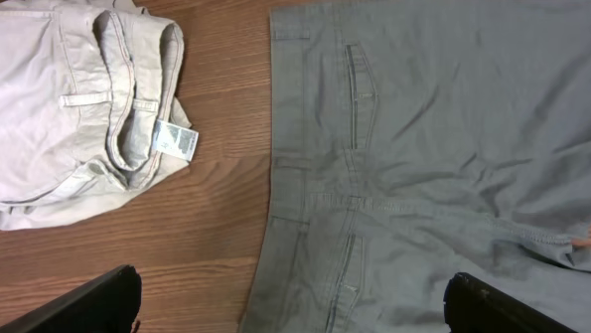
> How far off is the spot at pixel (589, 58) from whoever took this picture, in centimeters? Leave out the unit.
39.9
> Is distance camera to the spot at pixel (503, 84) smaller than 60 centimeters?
yes
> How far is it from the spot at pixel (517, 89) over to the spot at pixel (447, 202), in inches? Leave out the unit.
6.5
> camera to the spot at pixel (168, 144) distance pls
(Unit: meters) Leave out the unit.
0.391
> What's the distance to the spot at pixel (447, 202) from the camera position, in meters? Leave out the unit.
0.398
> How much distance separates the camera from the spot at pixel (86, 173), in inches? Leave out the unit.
14.4
